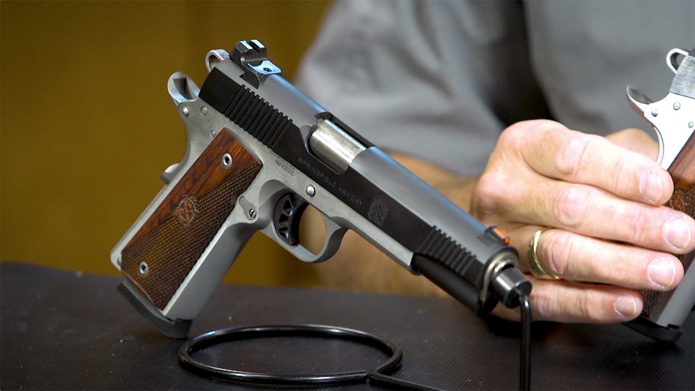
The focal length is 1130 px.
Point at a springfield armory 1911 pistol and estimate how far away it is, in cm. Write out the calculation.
Pixel: (274, 190)
Edge pixels: (163, 176), (507, 238)
Span in the image = √((507 − 163)² + (238 − 176)²) = 350 px
Real span ≈ 16.9 cm
Distance from the camera = focal length × real span / span in the image = 1130 × 16.9 / 350 = 54.6 cm
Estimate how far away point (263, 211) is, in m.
0.55
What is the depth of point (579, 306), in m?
0.60
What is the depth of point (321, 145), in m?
0.52
